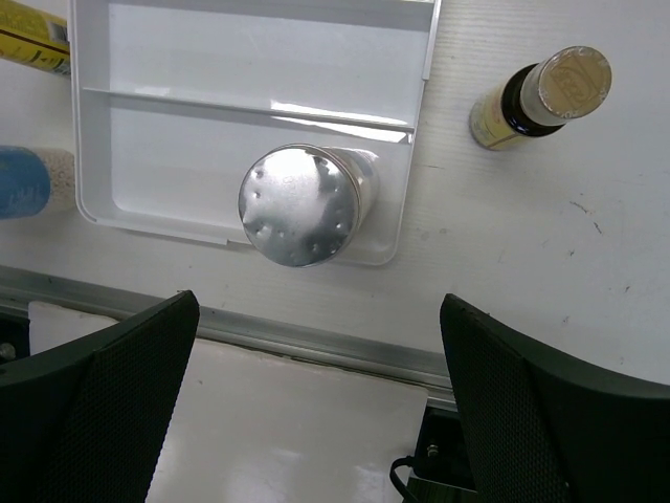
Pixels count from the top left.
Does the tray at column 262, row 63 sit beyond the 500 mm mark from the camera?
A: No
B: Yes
A
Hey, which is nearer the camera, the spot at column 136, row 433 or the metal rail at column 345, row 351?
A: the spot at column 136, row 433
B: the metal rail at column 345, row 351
A
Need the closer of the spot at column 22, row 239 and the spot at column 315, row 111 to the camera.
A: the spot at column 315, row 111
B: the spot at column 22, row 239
A
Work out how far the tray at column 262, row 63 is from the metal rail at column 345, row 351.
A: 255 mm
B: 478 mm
A
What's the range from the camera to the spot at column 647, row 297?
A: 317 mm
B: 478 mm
A
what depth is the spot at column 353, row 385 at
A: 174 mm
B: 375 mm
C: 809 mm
B
